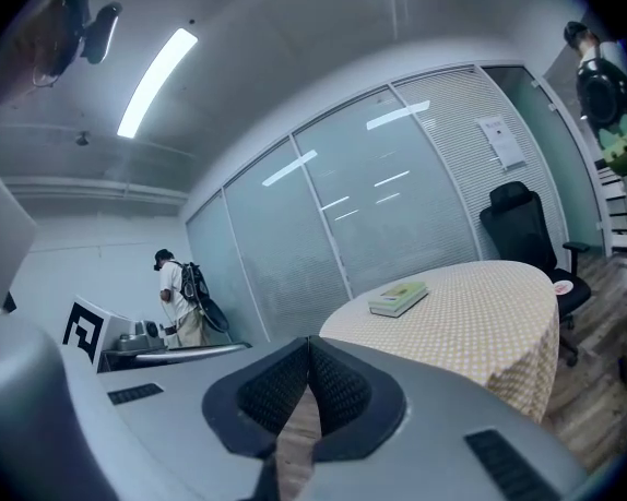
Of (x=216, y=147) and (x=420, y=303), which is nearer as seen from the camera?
(x=420, y=303)

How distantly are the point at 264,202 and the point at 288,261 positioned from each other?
2.226ft

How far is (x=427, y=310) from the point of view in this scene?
528 millimetres

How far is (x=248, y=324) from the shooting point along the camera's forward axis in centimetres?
187.6

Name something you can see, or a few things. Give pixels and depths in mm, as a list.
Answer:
- book (399, 298): 614 mm

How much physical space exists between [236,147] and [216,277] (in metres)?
1.749

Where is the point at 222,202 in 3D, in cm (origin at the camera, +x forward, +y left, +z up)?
(194.4, 118.0, 63.6)

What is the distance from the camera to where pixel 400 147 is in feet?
3.778

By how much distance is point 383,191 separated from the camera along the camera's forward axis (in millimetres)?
1231

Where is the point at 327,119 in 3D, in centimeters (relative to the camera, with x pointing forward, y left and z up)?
(136.5, -13.8, 126.5)

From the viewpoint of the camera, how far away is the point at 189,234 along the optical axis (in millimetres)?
2309

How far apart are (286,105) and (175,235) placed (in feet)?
8.163

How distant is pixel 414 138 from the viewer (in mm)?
1097

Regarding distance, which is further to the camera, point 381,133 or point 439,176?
point 381,133

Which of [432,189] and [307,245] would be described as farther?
[307,245]

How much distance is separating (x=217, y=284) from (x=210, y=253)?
446 mm

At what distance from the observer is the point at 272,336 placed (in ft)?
5.685

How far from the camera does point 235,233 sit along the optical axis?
1862mm
